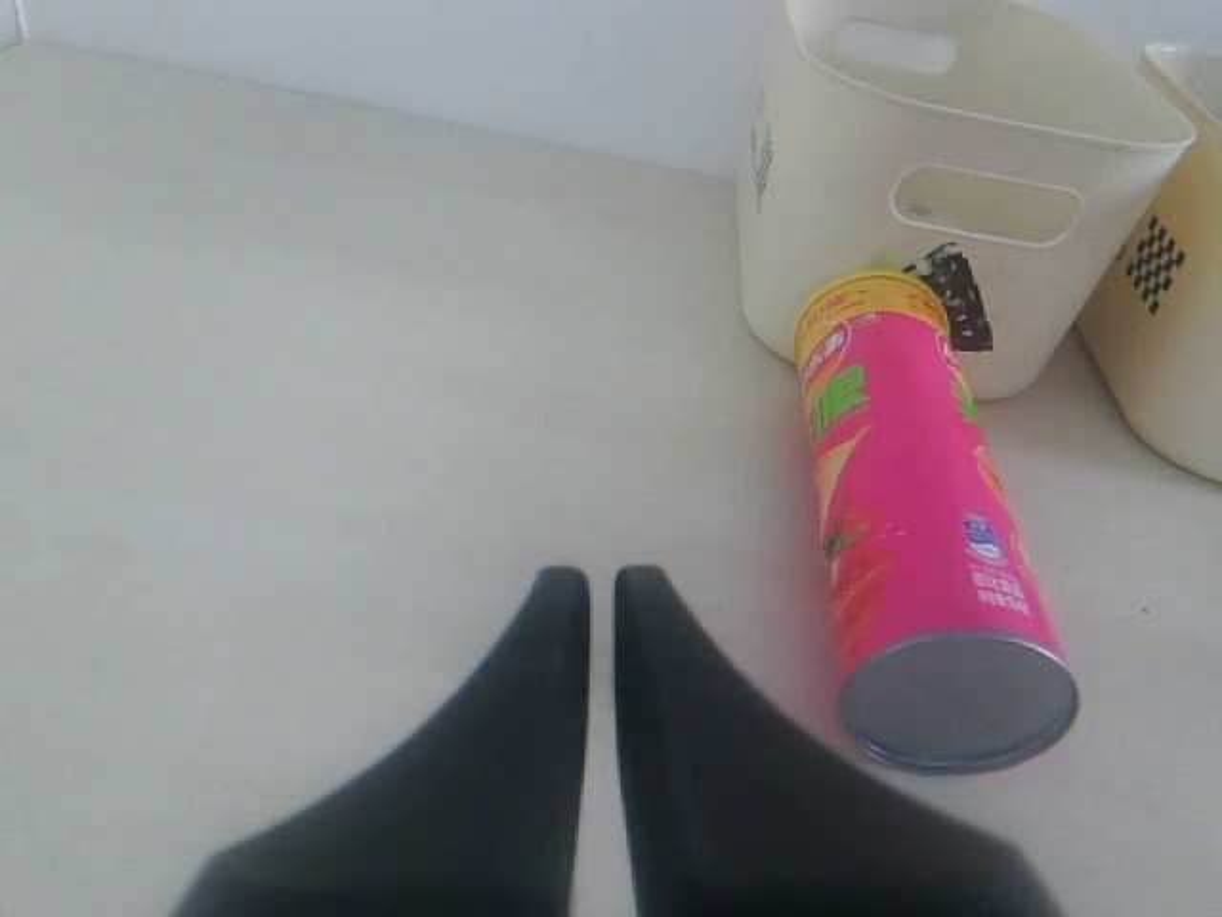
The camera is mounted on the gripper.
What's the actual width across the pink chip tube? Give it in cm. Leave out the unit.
6.2
